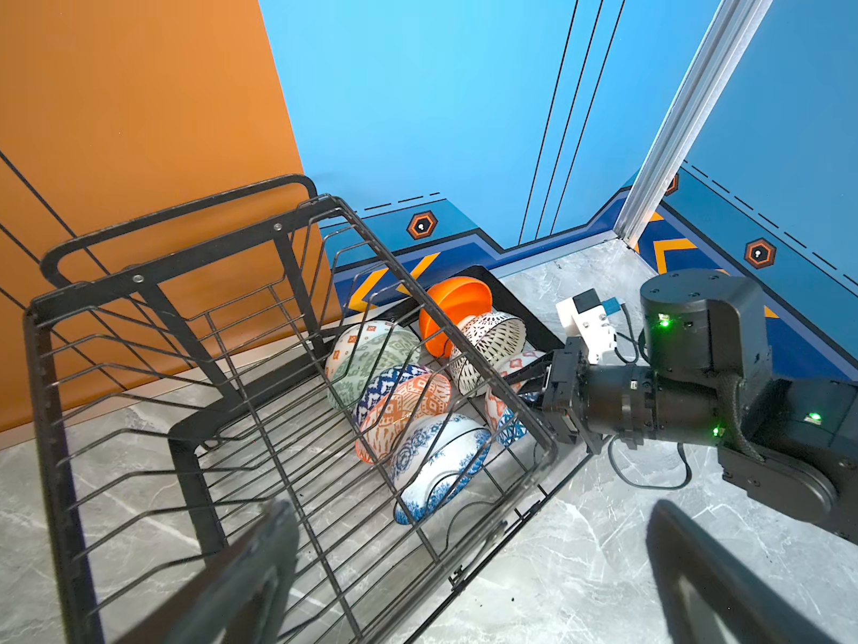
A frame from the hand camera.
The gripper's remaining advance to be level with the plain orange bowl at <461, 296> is 14.7 inches.
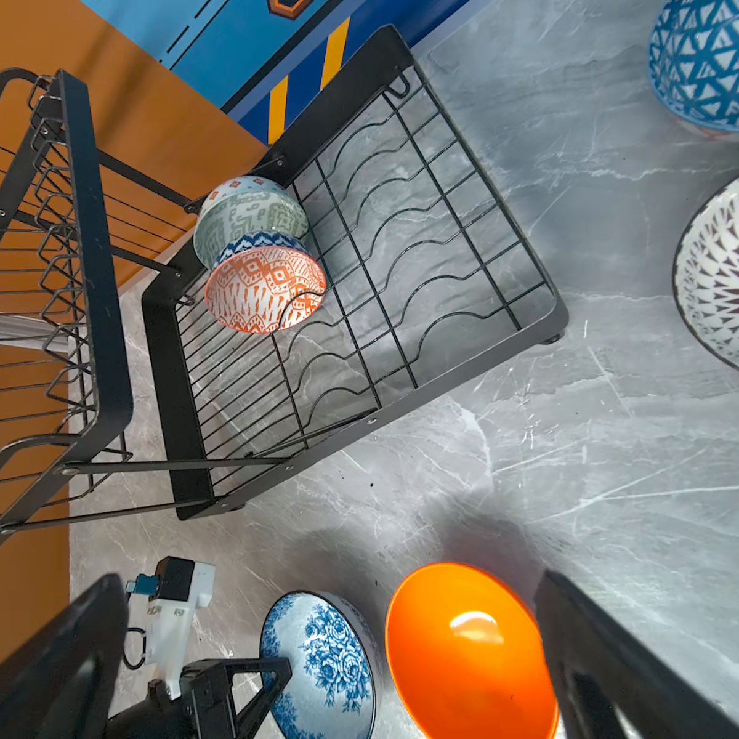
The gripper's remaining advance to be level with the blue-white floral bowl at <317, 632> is 6.7 inches.
